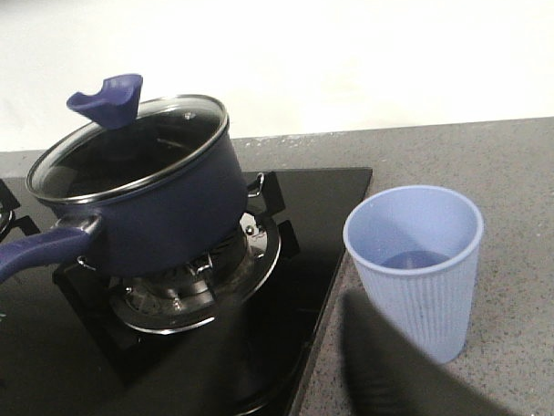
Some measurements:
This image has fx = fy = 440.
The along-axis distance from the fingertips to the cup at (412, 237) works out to 185mm.
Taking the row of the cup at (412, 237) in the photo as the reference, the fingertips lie below it.
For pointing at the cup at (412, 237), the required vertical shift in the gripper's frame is down.
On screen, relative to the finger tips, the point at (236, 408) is lower.
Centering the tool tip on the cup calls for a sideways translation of 84mm right.
